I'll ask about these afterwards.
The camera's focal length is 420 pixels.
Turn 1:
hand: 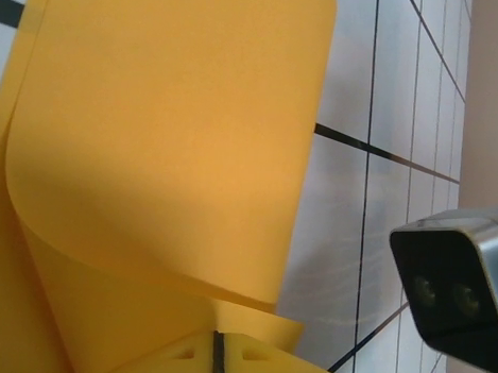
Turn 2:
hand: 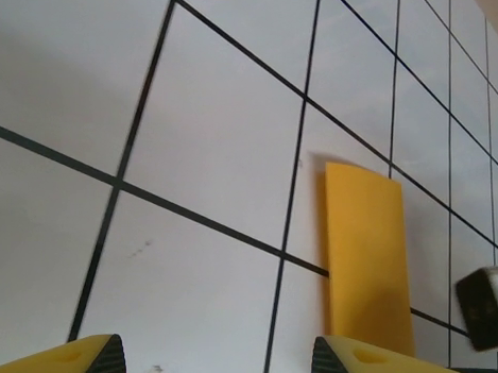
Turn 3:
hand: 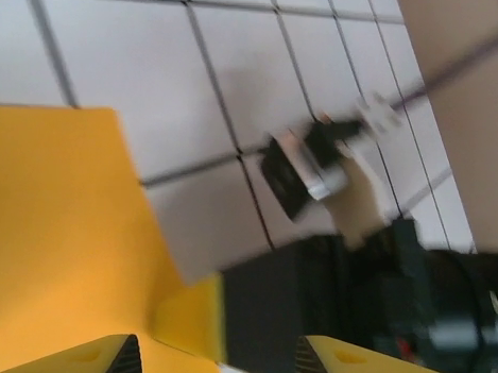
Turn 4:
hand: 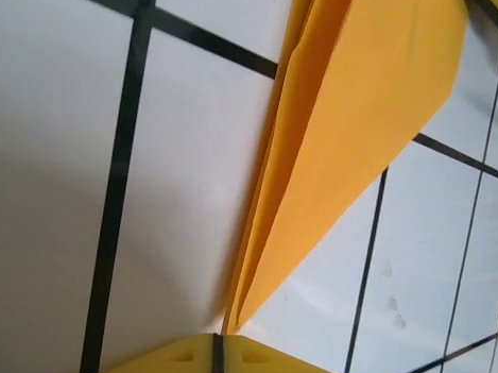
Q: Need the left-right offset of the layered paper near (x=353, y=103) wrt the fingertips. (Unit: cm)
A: right: 3.9
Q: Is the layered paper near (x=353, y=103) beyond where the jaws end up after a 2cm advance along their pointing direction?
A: Yes
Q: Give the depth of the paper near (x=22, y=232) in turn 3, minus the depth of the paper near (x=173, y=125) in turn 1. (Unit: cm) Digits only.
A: 7.5
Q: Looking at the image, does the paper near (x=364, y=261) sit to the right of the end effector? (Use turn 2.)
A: Yes
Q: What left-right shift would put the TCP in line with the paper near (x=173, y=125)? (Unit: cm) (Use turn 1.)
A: left: 1.0
